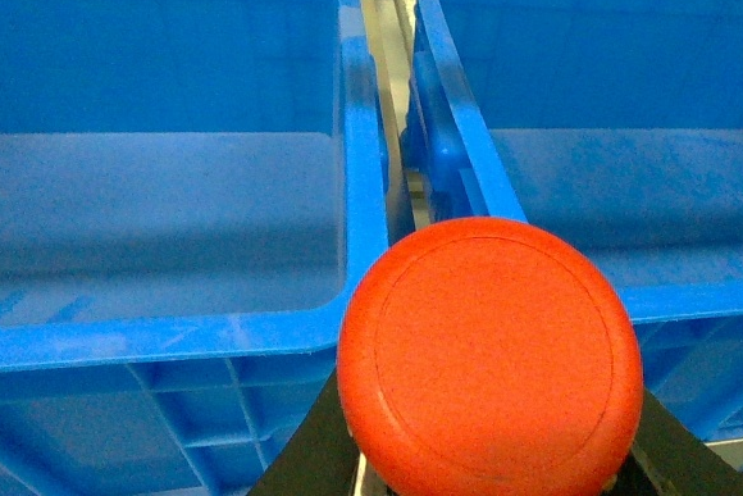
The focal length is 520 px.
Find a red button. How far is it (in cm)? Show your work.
Position in the image: (489, 358)
Edge pixels: (337, 356), (639, 356)
Apparent span = 639 - 337 = 302 px
Actual span ~ 3.7 cm
Depth = focal length * actual span / apparent span = 520 * 3.7 / 302 = 6.4 cm
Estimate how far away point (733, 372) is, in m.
0.249
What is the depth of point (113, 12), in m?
0.376
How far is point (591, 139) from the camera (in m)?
0.525
